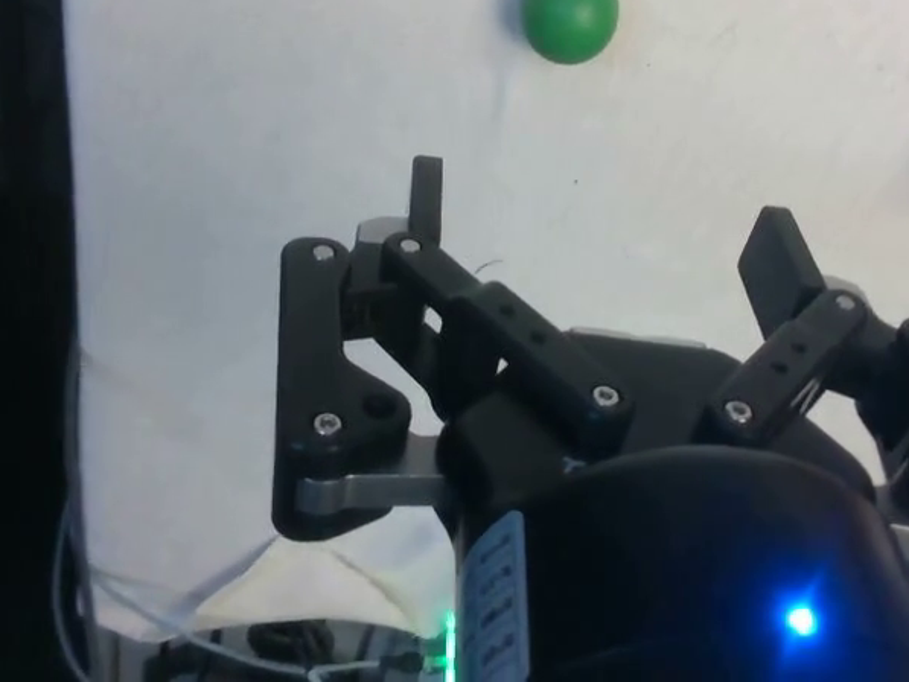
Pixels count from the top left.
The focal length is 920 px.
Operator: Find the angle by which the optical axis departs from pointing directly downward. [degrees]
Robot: about 40°
